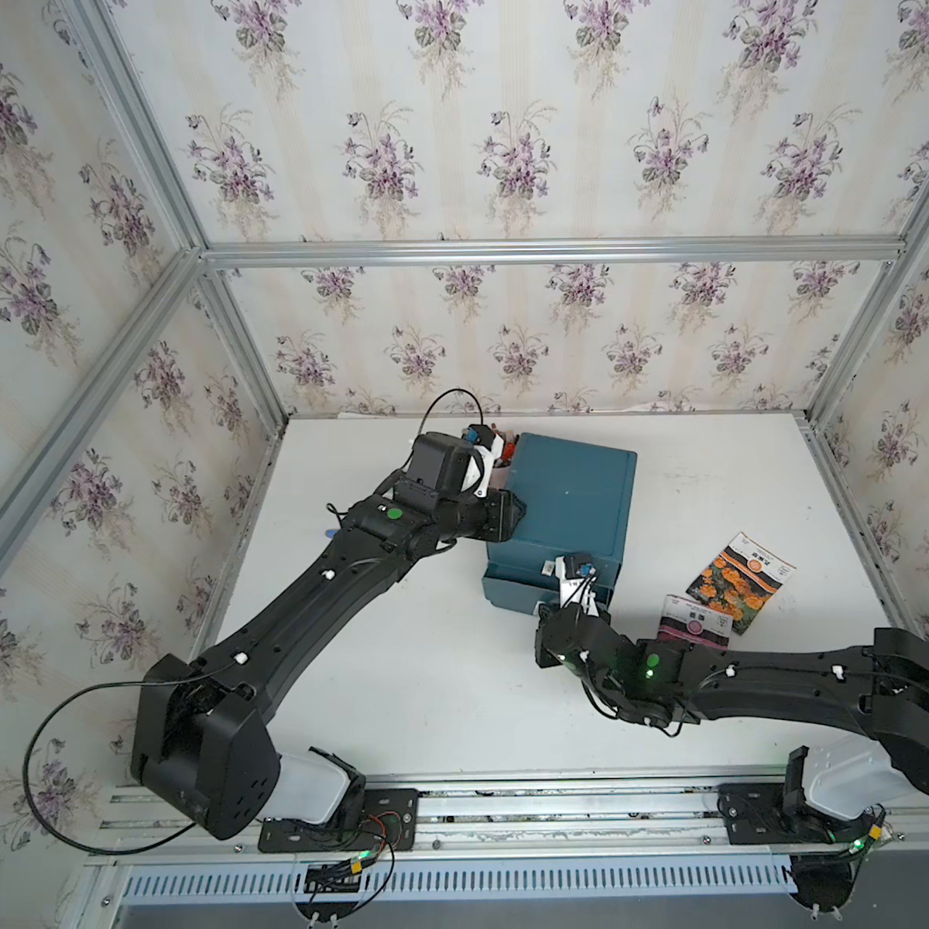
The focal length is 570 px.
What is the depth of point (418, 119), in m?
0.834
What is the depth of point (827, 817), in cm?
62.8
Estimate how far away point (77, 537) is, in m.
0.725
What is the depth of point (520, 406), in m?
1.254
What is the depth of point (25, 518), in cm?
59.8
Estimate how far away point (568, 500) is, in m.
0.811
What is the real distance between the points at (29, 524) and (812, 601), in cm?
108.3
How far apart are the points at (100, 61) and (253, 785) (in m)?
0.897
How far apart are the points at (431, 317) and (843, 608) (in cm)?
89.5
